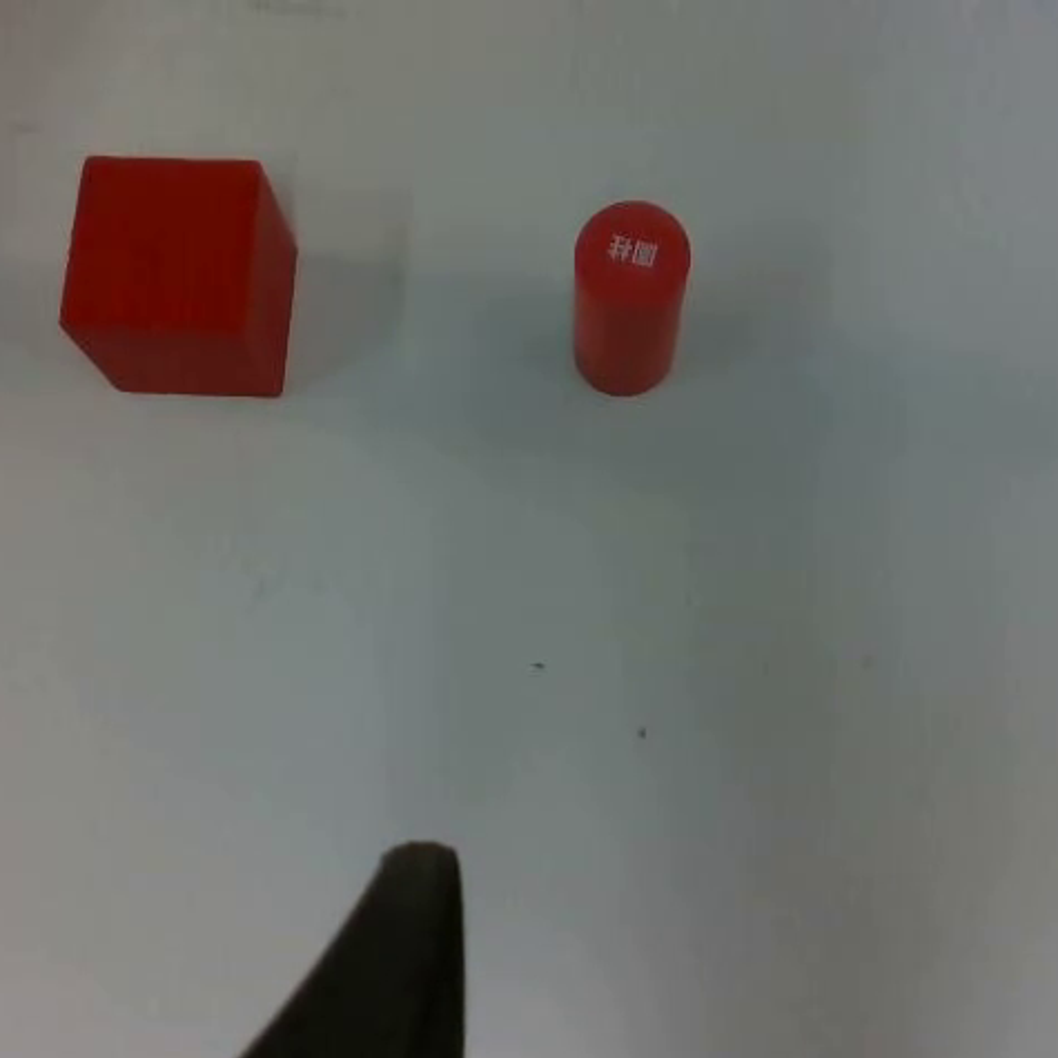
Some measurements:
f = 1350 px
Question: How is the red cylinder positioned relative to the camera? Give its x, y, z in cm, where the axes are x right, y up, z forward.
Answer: 2.8, 8.0, 33.6

